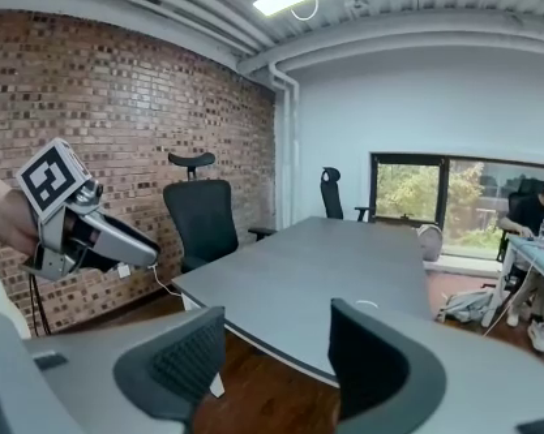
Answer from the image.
Does the camera see pixel <431, 266> from a shorter distance than pixel <397, 249>?
Options: Yes | No
No
delta depth pixel <299, 115> vs pixel <213, 211>?
Options: 1.3 feet | 2.2 feet | 3.7 feet | 0.8 feet
3.7 feet
Verify: pixel <416, 249> has smaller depth from the camera than pixel <305, 215>.
Options: Yes | No
Yes
Range to pixel <390, 223>?
Options: 1.8 feet | 3.7 feet | 7.5 feet | 15.2 feet
7.5 feet
If you measured straight from pixel <390, 223> to pixel <397, 249> with a ruler, what would you get?
Options: 3.6 feet | 5.5 feet | 13.1 feet | 8.5 feet
5.5 feet
